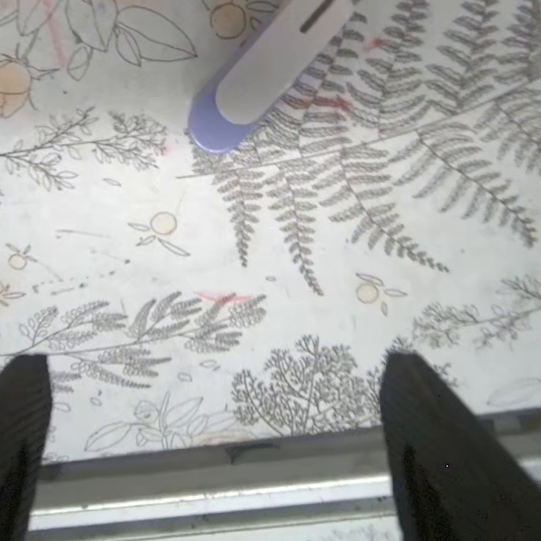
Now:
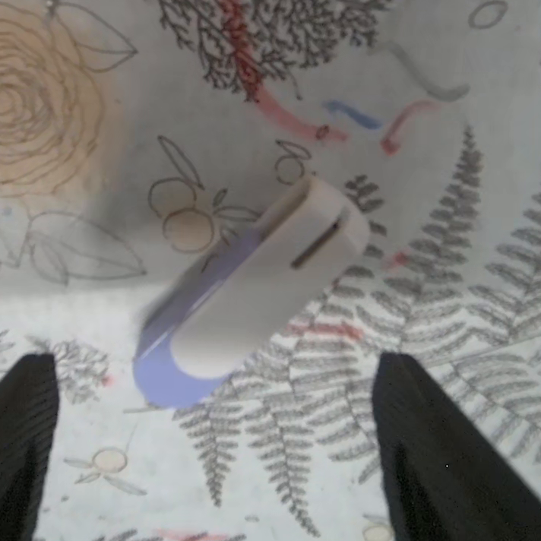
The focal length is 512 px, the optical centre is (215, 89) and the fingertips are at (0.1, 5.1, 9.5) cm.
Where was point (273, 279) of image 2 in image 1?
[287, 39]
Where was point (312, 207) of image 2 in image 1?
out of view
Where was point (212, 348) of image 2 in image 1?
[245, 94]
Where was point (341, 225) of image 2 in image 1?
out of view
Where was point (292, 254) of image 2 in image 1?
[301, 20]
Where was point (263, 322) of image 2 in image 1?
[281, 75]
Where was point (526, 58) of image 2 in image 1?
out of view
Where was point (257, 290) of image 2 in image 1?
[277, 48]
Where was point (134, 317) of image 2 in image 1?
[187, 92]
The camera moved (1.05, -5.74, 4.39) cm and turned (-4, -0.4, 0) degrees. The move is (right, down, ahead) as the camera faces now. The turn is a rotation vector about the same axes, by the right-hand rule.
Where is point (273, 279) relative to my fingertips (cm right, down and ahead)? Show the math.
Match in image 1: (287, 39)
Lens distortion: small
With the camera's turn undone = (287, 39) rotated by (4, 0.4, 0) degrees = (291, 3)
Shift in y = 3 - 279 = -276 px
Pixels from centre = 3 - 89 = -86 px
Depth = (focal length * move down - pixels from centre * move ahead) / shift = (512 * (-5.74) - (-86) * 4.39) / (-276) = (-2938.88 - (-377.54)) / (-276) = -2561.34 / (-276) = 9.3 cm
Right of the camera ≈ 1.1 cm
Down from the camera ≈ 3.2 cm
From the fingertips = (right, down, depth) - fingertips = (1.1, 3.2, 9.3) - (0.1, 5.1, 9.5) = (1.0, -1.9, -0.2) cm
Between the fingers? maybe
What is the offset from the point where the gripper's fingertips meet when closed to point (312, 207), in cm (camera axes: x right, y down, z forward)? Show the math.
Match in image 1: out of view, so can't triangulate
Depth ≈ 9.6 cm
Right of the camera = (x - centre x) * depth / focal length = (312 - 215) * 9.6 / 512 = 1.8 cm
Down from the camera = (y - centre y) * depth / focal length = (207 - 89) * 9.6 / 512 = 2.2 cm
From the fingertips = (right, down, depth) - fingertips = (1.8, 2.2, 9.6) - (0.1, 5.1, 9.5) = (1.7, -2.9, 0.1) cm
Between the fingers? no
